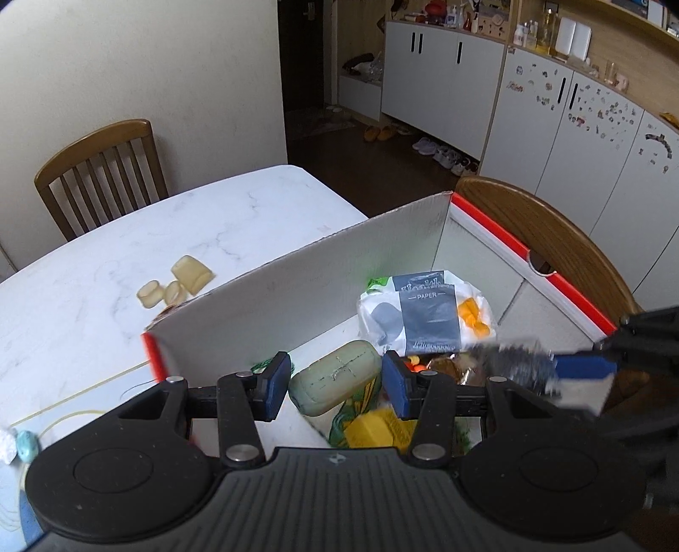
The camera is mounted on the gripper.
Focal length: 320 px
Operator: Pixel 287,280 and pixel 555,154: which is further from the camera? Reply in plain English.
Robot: The more distant is pixel 555,154.
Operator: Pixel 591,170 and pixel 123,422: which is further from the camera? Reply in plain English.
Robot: The more distant is pixel 591,170.
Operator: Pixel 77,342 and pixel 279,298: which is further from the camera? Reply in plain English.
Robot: The more distant is pixel 77,342.
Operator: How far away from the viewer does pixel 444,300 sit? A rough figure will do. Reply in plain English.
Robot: Its depth is about 247 mm.
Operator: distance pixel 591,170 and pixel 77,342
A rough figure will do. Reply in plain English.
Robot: Around 1921 mm, point to point.
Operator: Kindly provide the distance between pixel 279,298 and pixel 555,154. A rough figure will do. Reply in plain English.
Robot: Around 1746 mm.
